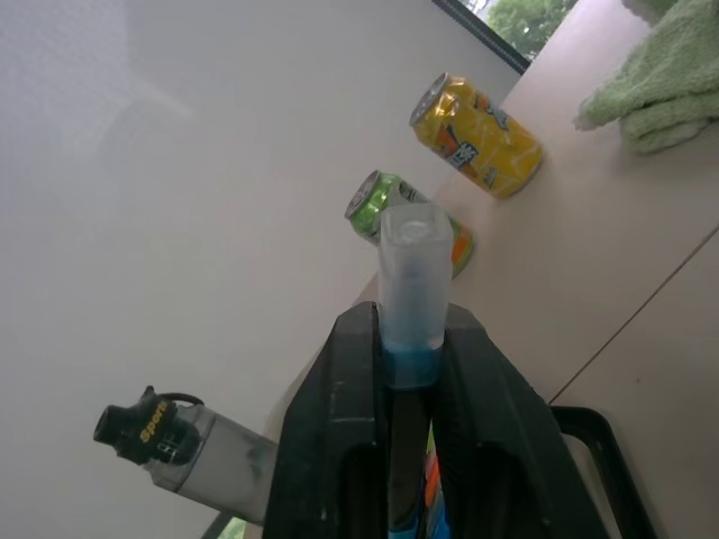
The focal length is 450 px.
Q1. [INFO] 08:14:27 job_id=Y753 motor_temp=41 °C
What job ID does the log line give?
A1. The job ID is Y753.

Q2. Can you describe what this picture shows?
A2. A dark gripper holds a translucent object with a blue base above a pale surface, with a yellow can, a green can, a sports bottle and a green towel around it.

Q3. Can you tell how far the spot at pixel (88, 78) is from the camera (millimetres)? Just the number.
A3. 670

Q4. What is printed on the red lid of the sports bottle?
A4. The bottle's lid is black, not red, and it reads "Sports".

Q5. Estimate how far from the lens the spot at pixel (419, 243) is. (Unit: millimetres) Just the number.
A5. 68

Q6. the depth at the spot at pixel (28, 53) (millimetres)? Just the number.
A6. 655

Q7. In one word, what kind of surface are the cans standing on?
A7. Table

